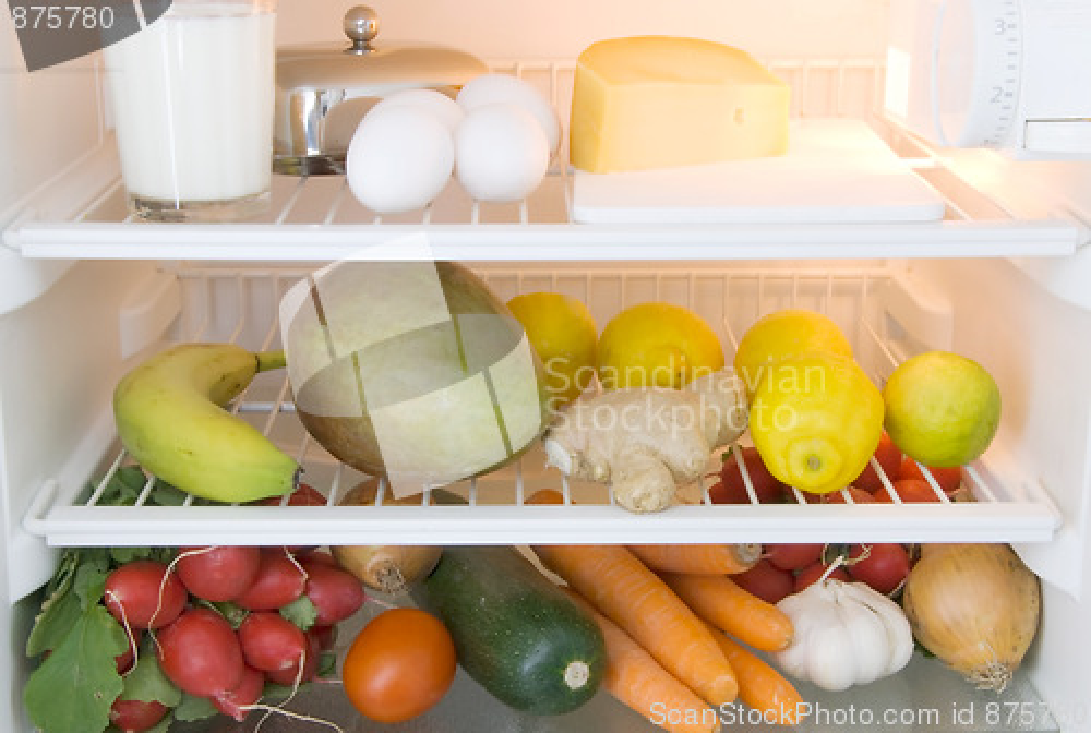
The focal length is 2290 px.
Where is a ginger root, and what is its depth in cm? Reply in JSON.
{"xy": [646, 437], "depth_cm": 100.1}
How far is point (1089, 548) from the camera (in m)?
0.975
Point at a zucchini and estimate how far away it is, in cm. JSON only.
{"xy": [516, 629], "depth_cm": 102.2}
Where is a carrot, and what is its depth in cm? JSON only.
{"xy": [646, 614], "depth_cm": 105.8}
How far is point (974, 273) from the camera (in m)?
1.119
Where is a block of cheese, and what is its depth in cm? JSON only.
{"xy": [673, 105], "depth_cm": 102.6}
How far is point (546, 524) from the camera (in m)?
0.974
